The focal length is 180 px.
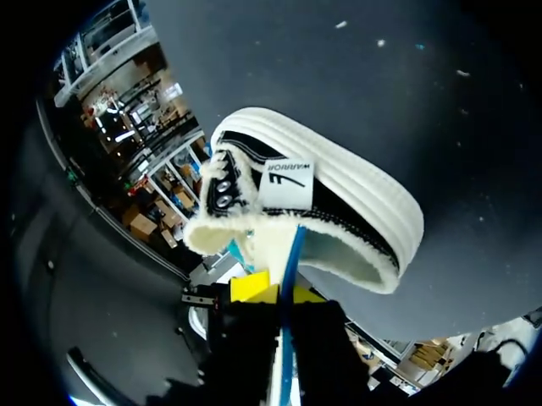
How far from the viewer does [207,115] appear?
30.0 centimetres

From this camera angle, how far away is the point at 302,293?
9.4cm

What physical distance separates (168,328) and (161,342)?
45.6 cm

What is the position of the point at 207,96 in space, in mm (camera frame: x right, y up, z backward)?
(-131, 208, -236)

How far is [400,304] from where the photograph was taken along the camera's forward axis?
192mm

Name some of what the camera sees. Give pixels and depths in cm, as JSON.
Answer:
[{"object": "shoe", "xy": [356, 190], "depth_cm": 9.9}]

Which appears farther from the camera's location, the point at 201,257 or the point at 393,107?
the point at 201,257

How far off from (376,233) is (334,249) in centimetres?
5.5

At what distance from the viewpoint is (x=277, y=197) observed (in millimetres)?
111

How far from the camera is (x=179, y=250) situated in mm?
3502

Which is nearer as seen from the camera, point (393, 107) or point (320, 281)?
point (393, 107)

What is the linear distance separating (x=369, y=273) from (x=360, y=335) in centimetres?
127.7

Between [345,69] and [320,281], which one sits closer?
[345,69]

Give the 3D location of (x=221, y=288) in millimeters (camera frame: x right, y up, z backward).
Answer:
(-75, -87, -195)

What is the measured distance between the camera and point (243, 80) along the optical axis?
5.54 inches

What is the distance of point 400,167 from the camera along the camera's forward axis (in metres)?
0.09

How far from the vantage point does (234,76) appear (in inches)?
5.67

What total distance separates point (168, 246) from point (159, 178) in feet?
5.70
